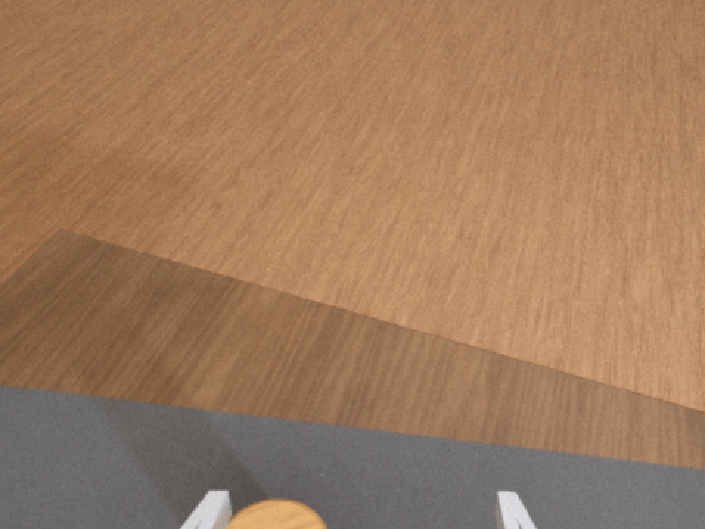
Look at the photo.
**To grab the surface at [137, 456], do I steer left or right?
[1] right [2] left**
[2]

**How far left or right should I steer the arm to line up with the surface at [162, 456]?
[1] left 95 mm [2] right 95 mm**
[1]

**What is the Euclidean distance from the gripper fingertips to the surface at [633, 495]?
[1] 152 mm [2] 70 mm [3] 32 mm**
[1]

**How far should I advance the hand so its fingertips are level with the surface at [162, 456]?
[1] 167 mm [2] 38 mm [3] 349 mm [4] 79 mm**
[4]

